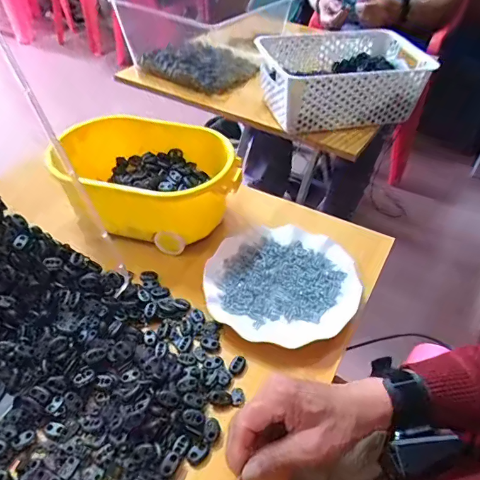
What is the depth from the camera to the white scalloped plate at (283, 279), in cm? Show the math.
Edge pixels: (202, 286), (363, 286)
Actual span across the view: about 19.9 cm
Apparent span = 363 - 202 = 161 px
Focal length: about 400 px
Distance from the camera = focal length * actual span / apparent span = 400 * 19.9 / 161 = 49.4 cm
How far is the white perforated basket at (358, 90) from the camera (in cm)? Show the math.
Edge pixels: (259, 78), (439, 65)
Actual span across the view: about 36.2 cm
Apparent span = sqrt((439 - 259)^2 + (78 - 65)^2) = 180 px
Distance from the camera = focal length * actual span / apparent span = 400 * 36.2 / 180 = 80.4 cm
